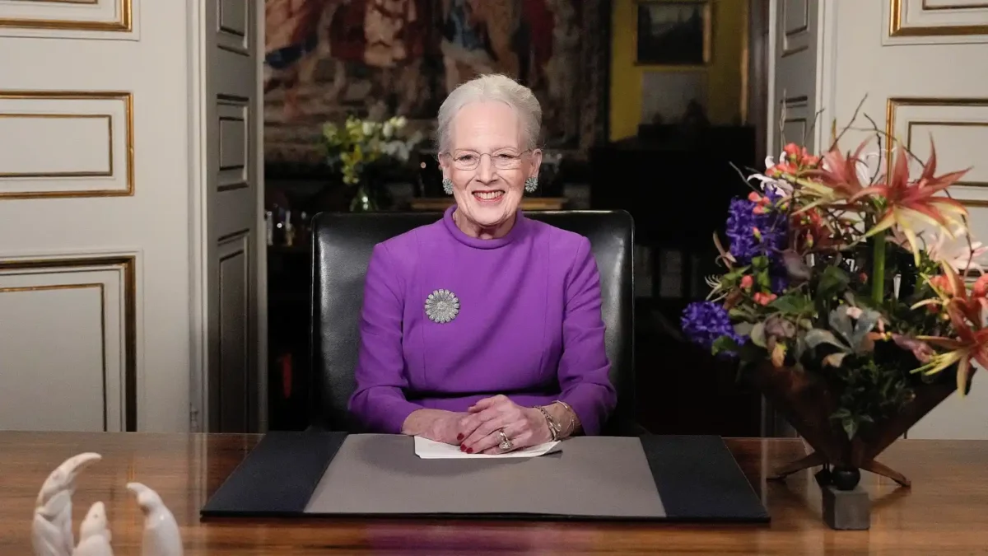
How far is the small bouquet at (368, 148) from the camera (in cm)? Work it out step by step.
Edge pixels: (322, 140), (423, 140)
Physical span ≈ 40.1 cm
Apparent span = 423 - 322 = 101 px
Focal length ≈ 1180 px
Distance = focal length × physical span / apparent span = 1180 × 40.1 / 101 = 468.5 cm
